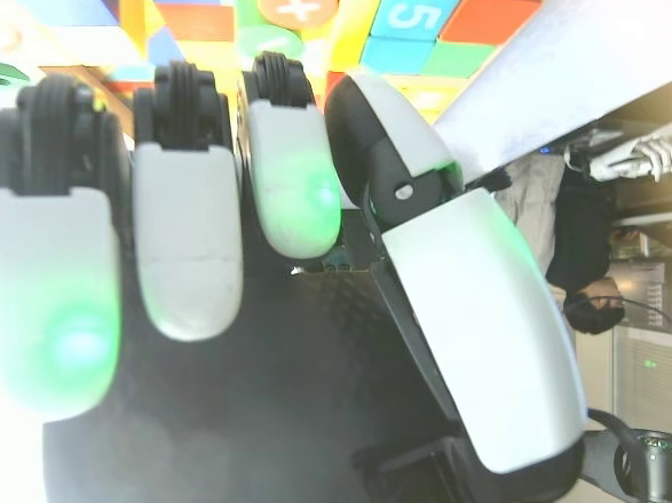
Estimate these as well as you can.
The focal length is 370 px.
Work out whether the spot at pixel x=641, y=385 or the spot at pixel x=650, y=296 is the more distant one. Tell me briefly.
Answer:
The spot at pixel x=641, y=385, I'd say.
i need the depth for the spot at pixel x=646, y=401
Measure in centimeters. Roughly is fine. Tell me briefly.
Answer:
Estimated at 214 centimetres.
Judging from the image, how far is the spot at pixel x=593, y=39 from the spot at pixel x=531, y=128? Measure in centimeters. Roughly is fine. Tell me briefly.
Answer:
Close to 16 centimetres.
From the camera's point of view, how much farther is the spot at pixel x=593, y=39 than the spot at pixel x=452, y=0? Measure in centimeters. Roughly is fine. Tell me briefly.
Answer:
Roughly 8 centimetres.
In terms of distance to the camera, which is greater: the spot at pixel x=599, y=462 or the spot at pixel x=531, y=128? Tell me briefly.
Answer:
The spot at pixel x=599, y=462 sits farther back.
